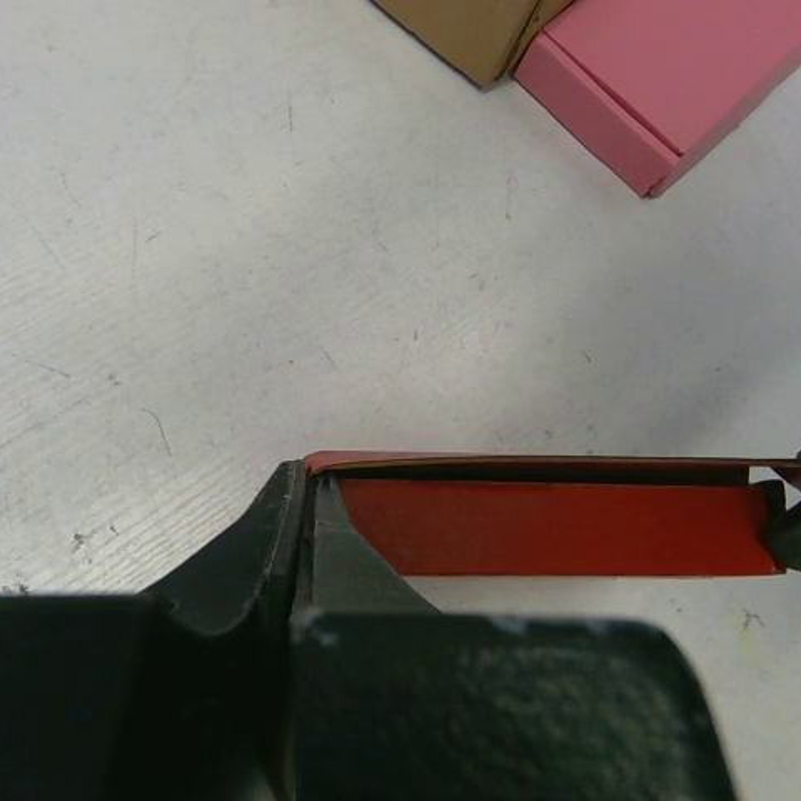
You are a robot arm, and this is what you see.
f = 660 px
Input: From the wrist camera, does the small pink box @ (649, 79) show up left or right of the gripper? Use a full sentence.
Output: Relative to the gripper, the small pink box @ (649, 79) is on the right.
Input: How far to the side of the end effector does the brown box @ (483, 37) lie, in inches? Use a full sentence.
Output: Seen from the wrist camera, the brown box @ (483, 37) is offset from the fingertips by 2.6 in to the right.
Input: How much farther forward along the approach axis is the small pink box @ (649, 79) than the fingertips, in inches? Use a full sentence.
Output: To be level with the small pink box @ (649, 79), the gripper must still advance 8.0 in.
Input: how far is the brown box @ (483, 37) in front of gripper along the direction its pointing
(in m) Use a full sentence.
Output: In the pointing direction, the distance still to close between the jaws and the brown box @ (483, 37) is 0.214 m.
